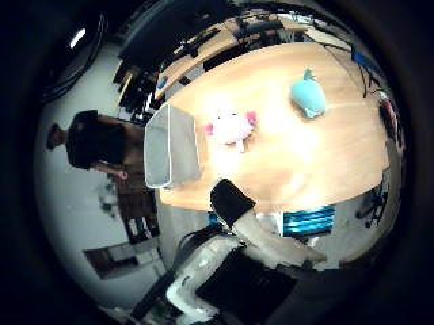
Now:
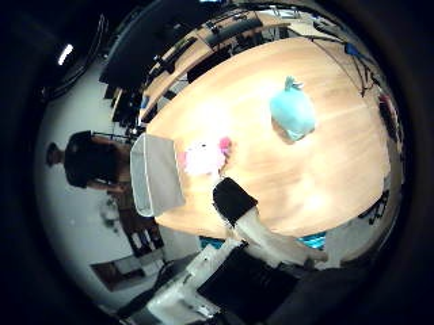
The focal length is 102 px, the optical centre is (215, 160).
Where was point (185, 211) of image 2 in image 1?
[199, 187]
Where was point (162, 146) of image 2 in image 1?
[184, 118]
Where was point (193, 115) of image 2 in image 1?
[216, 95]
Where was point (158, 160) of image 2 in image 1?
[179, 130]
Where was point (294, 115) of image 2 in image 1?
[312, 98]
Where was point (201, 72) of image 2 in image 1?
[221, 61]
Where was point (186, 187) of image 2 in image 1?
[204, 161]
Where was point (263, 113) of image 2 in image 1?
[283, 97]
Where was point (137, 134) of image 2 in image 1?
[143, 119]
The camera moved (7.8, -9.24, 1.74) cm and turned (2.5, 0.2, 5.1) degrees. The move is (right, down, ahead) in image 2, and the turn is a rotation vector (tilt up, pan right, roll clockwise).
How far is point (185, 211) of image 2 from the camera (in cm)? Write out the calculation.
In image 1: (199, 187)
Lens distortion: too large to triangulate
Estimated depth ≈ 43.6 cm
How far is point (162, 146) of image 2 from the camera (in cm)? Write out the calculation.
In image 1: (184, 118)
Lens distortion: too large to triangulate
Estimated depth ≈ 42.4 cm
